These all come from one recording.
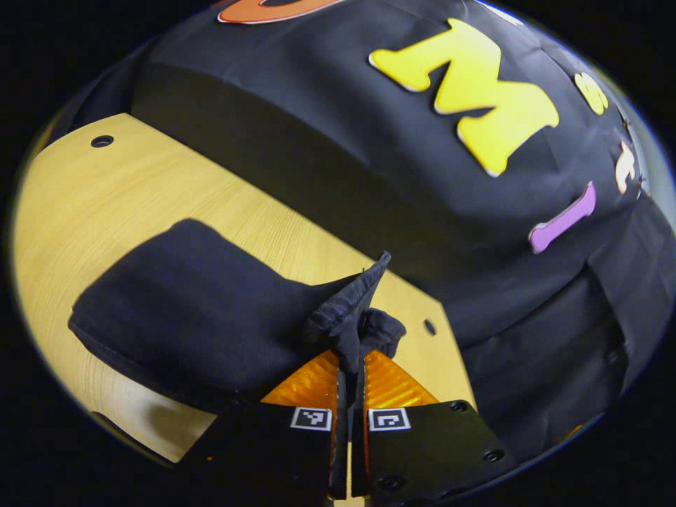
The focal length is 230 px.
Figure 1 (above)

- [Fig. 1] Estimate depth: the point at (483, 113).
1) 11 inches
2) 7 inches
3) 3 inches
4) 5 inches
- 1
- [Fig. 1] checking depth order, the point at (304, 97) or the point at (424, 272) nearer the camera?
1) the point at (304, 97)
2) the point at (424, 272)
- 1
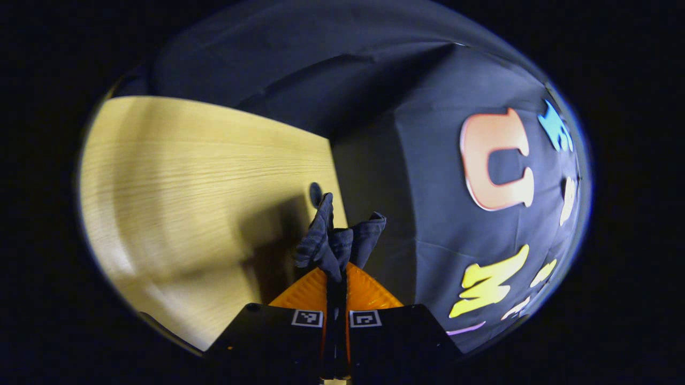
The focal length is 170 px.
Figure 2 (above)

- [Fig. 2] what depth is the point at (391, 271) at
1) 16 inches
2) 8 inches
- 1
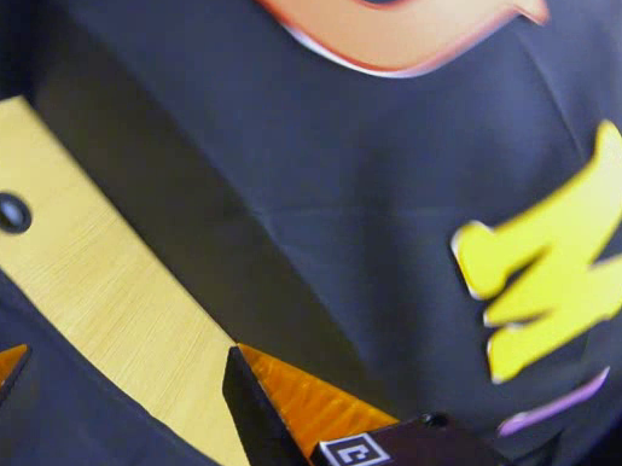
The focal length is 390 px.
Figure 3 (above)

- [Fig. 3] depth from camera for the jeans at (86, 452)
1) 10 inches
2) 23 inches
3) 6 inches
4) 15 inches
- 1
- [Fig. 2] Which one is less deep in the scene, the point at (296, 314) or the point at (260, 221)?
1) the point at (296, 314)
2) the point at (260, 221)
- 1
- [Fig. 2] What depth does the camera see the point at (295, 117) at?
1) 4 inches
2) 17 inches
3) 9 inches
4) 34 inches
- 2
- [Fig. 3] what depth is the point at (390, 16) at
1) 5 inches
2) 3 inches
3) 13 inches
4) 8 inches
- 3
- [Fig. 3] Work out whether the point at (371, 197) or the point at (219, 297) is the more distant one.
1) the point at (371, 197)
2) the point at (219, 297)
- 2
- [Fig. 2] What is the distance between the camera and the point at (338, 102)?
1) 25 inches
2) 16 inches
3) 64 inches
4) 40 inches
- 2
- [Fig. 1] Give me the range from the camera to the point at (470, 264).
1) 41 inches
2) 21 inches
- 2
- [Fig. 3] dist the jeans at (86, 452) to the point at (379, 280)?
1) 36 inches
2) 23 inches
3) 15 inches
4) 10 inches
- 3
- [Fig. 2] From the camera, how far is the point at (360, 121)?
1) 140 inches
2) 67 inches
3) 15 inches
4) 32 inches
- 3
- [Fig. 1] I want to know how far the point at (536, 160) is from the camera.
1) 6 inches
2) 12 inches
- 2
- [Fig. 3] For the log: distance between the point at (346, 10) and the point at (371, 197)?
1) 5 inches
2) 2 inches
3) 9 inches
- 3
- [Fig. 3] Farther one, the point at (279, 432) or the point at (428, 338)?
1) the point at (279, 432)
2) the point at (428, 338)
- 2
